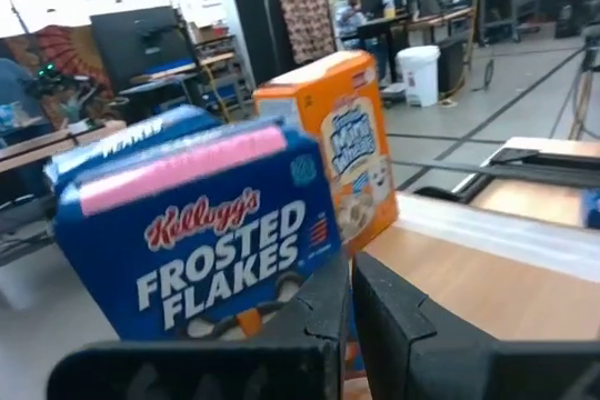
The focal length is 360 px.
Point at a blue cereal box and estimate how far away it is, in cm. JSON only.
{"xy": [186, 120], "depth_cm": 16.2}
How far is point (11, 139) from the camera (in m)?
2.208
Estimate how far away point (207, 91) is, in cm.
312.3
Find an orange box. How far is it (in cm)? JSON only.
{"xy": [325, 95], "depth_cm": 20.7}
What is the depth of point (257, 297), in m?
0.116
